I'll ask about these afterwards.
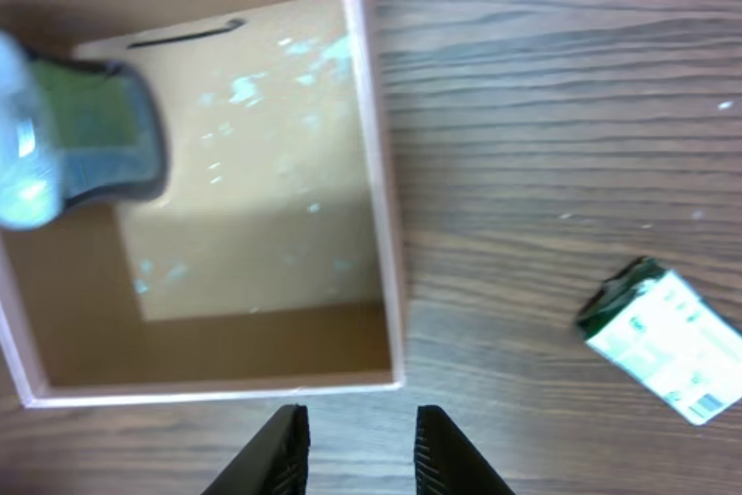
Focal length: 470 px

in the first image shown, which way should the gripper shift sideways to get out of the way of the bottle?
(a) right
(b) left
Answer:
a
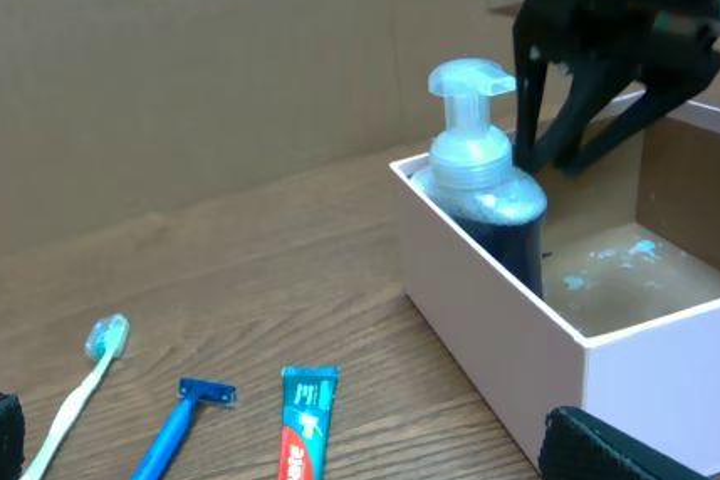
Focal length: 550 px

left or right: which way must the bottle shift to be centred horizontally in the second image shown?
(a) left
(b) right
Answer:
a
